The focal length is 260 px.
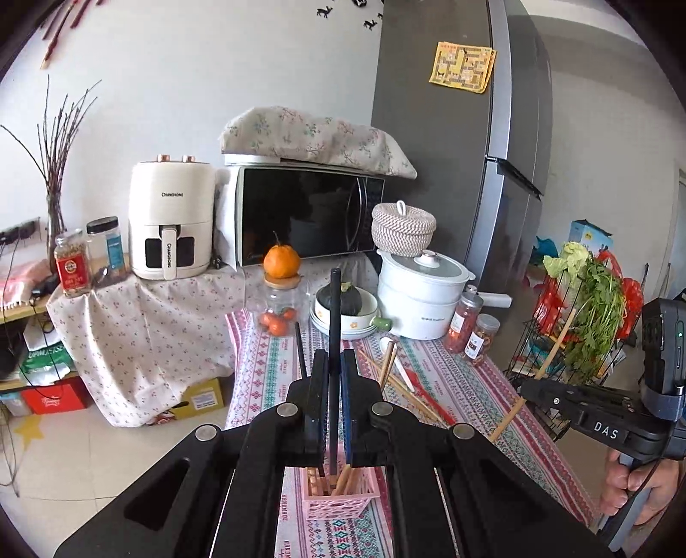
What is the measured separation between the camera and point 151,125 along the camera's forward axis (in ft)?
1.779

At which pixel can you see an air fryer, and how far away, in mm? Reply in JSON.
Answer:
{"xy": [172, 223], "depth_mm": 516}

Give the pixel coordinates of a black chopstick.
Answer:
[335,309]

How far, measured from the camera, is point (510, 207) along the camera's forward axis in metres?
0.740

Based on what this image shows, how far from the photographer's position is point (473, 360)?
55.6 cm

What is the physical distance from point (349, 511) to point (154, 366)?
609mm

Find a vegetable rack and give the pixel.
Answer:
[588,318]

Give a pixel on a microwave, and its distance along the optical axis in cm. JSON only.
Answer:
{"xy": [309, 215], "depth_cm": 68.8}

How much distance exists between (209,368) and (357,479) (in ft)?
1.909

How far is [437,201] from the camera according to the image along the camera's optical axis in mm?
840

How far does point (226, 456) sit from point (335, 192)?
0.714m

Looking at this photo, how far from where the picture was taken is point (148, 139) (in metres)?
0.558

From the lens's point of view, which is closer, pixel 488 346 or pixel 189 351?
pixel 488 346

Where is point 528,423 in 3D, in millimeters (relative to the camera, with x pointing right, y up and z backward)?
(396, -273, -378)

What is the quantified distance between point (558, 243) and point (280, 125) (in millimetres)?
3070

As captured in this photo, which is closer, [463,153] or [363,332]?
[363,332]

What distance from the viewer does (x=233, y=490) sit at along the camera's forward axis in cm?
4.6

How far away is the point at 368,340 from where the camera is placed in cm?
62.8

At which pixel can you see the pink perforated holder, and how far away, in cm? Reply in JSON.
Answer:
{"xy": [343, 498], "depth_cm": 20.0}

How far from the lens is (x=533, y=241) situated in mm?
1212

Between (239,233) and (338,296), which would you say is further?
(239,233)

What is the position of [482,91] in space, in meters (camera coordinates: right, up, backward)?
(0.472, 0.634, -0.563)
